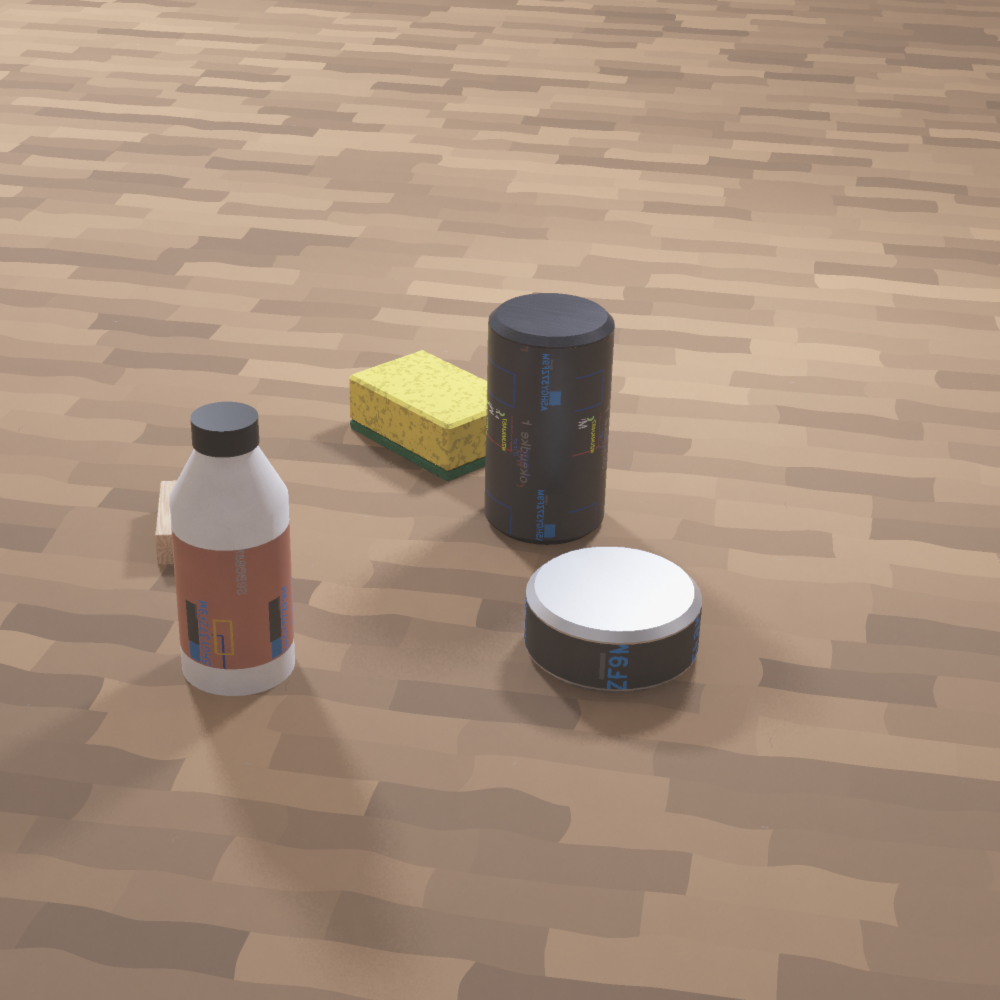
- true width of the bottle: 5.3cm
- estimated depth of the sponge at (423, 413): 102.9cm
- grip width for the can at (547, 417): 6.5cm
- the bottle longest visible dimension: 13.9cm
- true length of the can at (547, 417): 13.4cm
